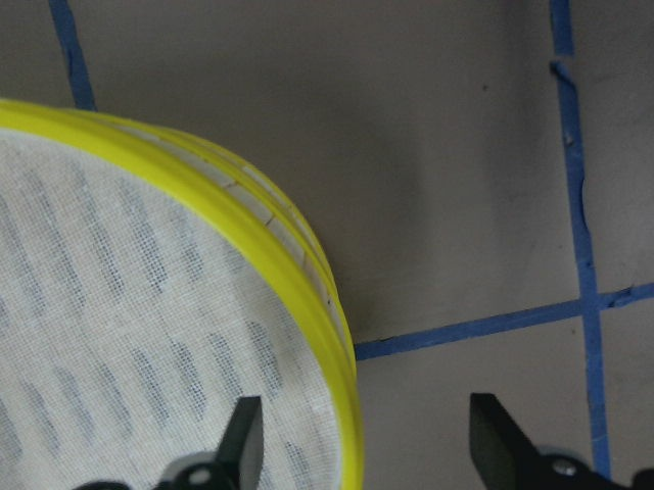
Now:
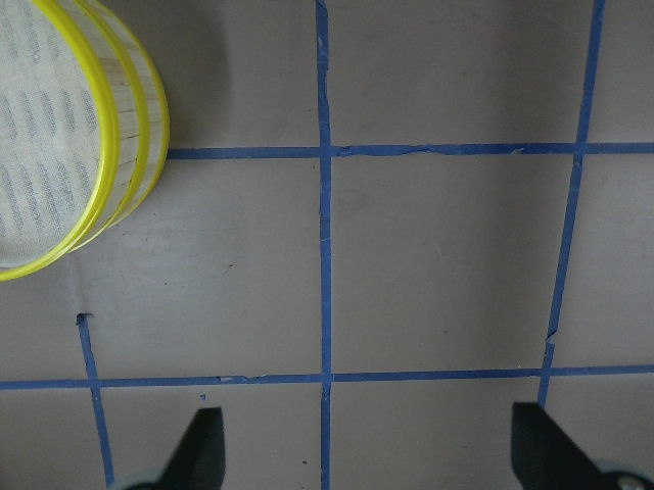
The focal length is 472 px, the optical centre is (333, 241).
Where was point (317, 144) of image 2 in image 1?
[576, 295]
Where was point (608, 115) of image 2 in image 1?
out of view
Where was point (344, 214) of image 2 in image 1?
[628, 394]
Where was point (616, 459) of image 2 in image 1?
out of view
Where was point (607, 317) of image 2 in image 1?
out of view
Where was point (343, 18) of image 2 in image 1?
[601, 98]
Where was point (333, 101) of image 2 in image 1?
[596, 226]
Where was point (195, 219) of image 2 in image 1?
[393, 447]
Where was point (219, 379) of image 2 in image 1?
out of view
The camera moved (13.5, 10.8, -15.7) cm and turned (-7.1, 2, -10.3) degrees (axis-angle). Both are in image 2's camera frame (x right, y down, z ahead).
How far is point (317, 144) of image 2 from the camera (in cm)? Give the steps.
In image 1: (576, 295)
Lens distortion: small
Corrected for the turn = (576, 295) rotated by (7.1, -2, 10.3) degrees = (545, 276)
Shift in x = 545 − 317 = 228 px
Pixels from centre = 545 − 333 = 212 px
Depth = (focal length × move right − pixels from centre × move ahead) ÷ shift = (472 × 13.5 − 212 × (-15.7)) ÷ 228 = (6372 − (-3328.4)) ÷ 228 = 9700.4 ÷ 228 = 42.5 cm
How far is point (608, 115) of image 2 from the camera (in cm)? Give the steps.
In image 1: out of view, so can't triangulate
Depth by eye ≈ 42.6 cm
